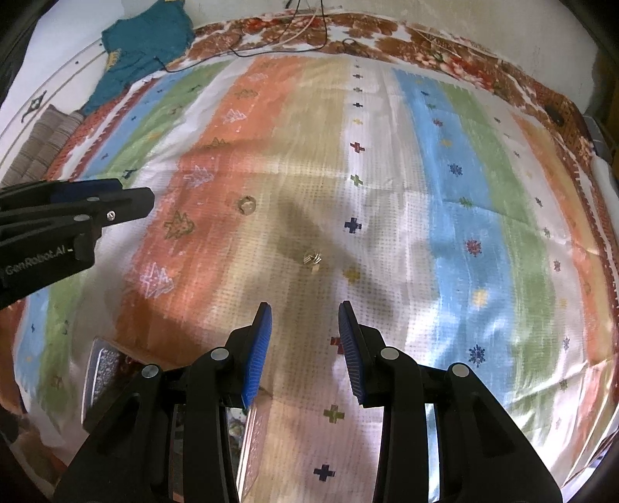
> So how far is the cloth near <445, 194> from the point at <446, 130>?
1) 15.3 centimeters
2) 38.0 centimeters
3) 24.1 centimeters
4) 60.0 centimeters
1)
> closer one? the point at <446, 130> / the cloth near <445, 194>
1) the cloth near <445, 194>
2) the point at <446, 130>
1)
> Checking: how far is the point at <199, 365> from my camera right now?
1) 20.3 centimeters
2) 7.0 centimeters
3) 11.9 centimeters
2)
